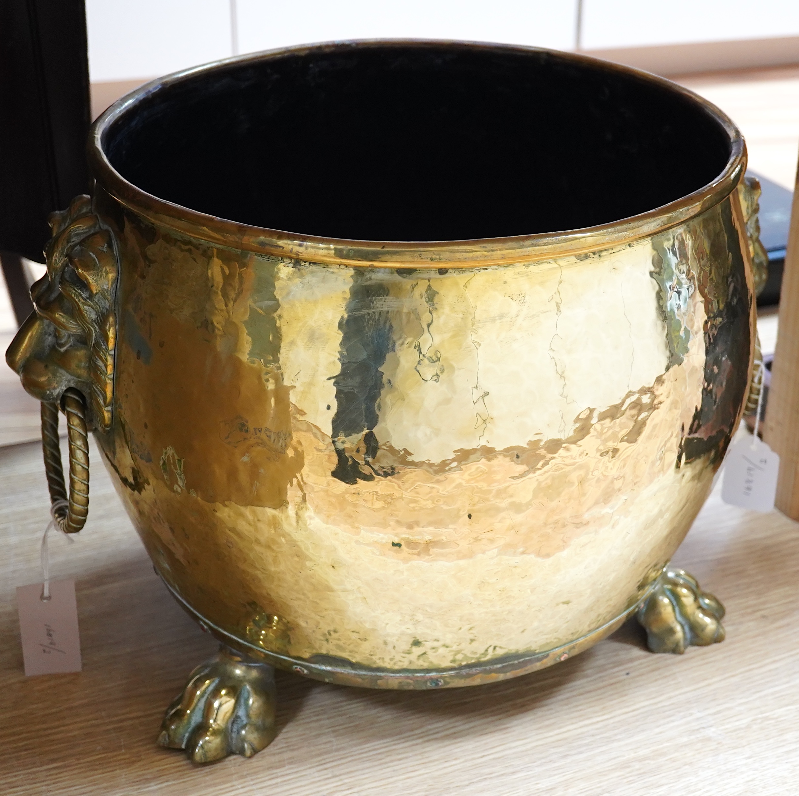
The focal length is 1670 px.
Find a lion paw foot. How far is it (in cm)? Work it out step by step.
Location: (223, 710)
Edge pixels: (172, 748), (273, 670)
Size in the image = √((273 − 172)² + (748 − 670)²) = 128 px
Physical size ≈ 7.2 cm
Depth = focal length × physical size / size in the image = 1670 × 7.2 / 128 = 93.9 cm
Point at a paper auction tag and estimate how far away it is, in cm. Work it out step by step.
Location: (49, 628)
Edge pixels: (49, 581), (53, 673)
Size in the image = √((53 − 49)² + (673 − 581)²) = 92 px
Physical size ≈ 5.4 cm
Depth = focal length × physical size / size in the image = 1670 × 5.4 / 92 = 98.0 cm
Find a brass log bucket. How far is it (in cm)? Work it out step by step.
Location: (404, 354)
Edge pixels: (41, 398), (751, 315)
Size in the image = √((751 − 41)² + (398 − 315)²) = 715 px
Physical size ≈ 36.3 cm
Depth = focal length × physical size / size in the image = 1670 × 36.3 / 715 = 84.8 cm
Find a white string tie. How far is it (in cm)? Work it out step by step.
Location: (45, 548)
Edge pixels: (41, 600), (59, 501)
Size in the image = √((59 − 41)² + (600 − 501)²) = 101 px
Physical size ≈ 5.9 cm
Depth = focal length × physical size / size in the image = 1670 × 5.9 / 101 = 97.6 cm
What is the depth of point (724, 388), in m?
0.867
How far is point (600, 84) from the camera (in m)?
1.005
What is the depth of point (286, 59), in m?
1.022
